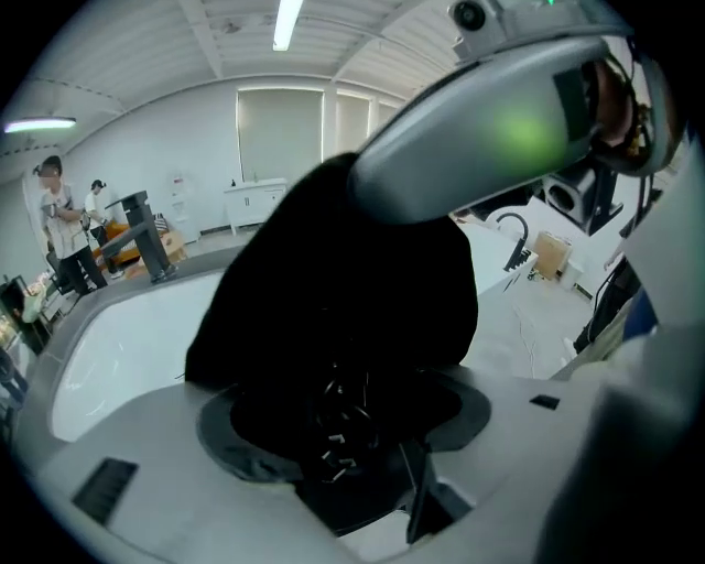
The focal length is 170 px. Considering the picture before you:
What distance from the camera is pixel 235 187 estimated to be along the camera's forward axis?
2.106 m

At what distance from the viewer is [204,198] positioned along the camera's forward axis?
7.364 feet

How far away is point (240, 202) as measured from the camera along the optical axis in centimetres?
225.3

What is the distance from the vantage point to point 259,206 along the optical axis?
7.987 ft

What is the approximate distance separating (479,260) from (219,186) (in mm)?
3720

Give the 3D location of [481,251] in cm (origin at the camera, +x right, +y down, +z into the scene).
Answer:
(85.5, -17.2, 90.0)

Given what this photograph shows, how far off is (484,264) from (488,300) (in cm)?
24.5

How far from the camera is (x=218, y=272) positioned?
0.277 metres

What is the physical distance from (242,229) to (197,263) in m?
2.890

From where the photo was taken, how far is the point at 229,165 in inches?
86.86

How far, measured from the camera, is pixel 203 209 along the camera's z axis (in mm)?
2323

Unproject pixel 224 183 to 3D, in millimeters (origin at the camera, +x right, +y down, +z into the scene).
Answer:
(-2223, -1693, 2307)

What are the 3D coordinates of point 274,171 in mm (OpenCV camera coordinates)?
(-1408, -2033, 2682)

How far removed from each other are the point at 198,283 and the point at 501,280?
1109 millimetres

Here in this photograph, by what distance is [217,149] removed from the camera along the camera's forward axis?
6.388ft

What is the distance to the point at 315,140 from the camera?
2.689 m
